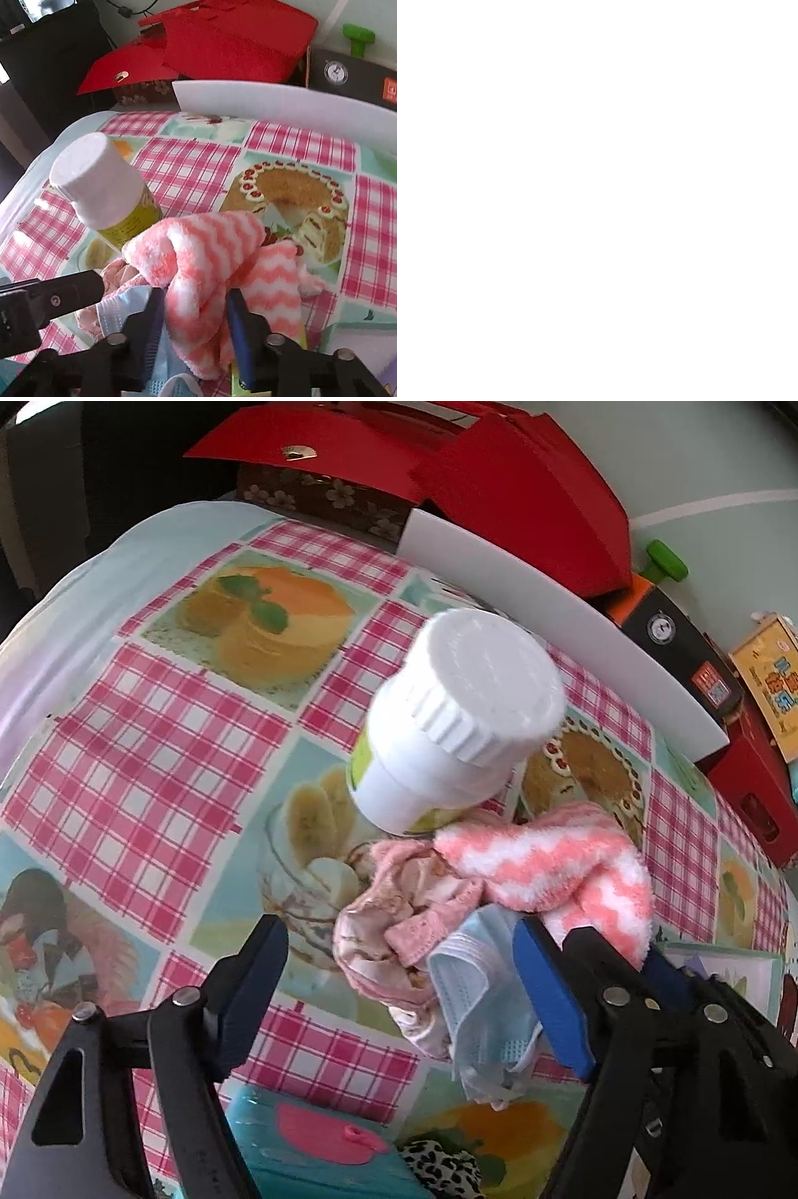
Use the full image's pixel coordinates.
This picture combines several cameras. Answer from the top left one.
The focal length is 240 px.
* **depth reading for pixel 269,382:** 0.06 meters
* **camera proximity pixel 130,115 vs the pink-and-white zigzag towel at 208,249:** The pink-and-white zigzag towel at 208,249
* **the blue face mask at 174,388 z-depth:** 0.11 meters
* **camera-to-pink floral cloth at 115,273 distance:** 0.18 meters
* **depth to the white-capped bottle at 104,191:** 0.14 meters
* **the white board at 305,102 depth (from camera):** 0.27 meters
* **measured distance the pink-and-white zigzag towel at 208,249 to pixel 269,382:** 0.07 meters
